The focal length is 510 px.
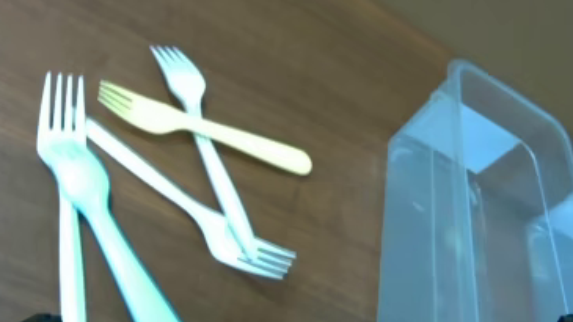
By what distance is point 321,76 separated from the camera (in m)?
0.468

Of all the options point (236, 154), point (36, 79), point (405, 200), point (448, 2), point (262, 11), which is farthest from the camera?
point (448, 2)

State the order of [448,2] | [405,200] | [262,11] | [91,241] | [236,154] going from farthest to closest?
[448,2] → [262,11] → [405,200] → [236,154] → [91,241]

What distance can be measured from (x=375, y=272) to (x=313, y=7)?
28.6 cm

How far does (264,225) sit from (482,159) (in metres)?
0.237

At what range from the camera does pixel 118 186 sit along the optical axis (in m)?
0.311

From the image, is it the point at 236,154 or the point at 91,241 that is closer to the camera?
the point at 91,241

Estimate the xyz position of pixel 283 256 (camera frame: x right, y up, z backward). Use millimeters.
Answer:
(-2, -61, -328)

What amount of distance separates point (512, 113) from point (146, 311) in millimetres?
330

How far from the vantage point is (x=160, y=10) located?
411 millimetres

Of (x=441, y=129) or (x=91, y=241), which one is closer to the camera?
(x=91, y=241)

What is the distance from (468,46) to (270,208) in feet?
1.266

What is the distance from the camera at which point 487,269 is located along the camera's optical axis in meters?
0.435

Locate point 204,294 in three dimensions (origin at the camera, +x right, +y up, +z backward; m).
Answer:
(-0.047, -0.078, -0.301)

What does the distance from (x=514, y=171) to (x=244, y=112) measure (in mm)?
259

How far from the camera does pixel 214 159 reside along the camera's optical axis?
34.5 centimetres

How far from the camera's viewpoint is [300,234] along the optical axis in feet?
1.173

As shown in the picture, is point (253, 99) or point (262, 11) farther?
point (262, 11)

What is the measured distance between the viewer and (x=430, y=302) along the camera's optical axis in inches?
12.59

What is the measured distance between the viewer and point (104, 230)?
0.284 metres

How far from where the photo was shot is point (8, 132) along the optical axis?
0.297m

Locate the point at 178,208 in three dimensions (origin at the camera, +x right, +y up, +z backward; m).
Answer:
(-0.067, -0.029, -0.322)

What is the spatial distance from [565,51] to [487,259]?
30.3 centimetres
